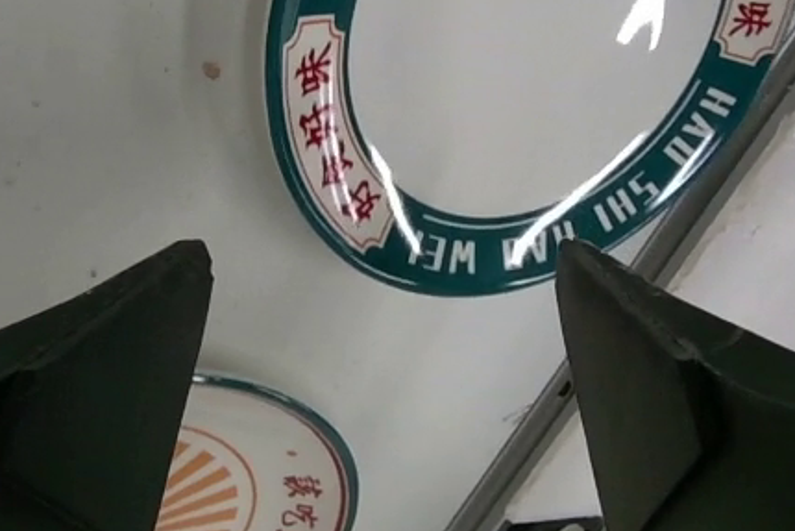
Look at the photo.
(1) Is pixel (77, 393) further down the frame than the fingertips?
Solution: Yes.
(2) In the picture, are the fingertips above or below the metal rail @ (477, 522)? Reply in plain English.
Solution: The fingertips appear above the metal rail @ (477, 522) in the picture.
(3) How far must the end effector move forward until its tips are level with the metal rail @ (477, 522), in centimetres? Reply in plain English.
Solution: To be level with the metal rail @ (477, 522), the gripper must still advance 1.6 centimetres.
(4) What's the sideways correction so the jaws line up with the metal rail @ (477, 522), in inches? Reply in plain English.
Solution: The side-to-side move that centers the gripper on the metal rail @ (477, 522) is 1.7 inches right.
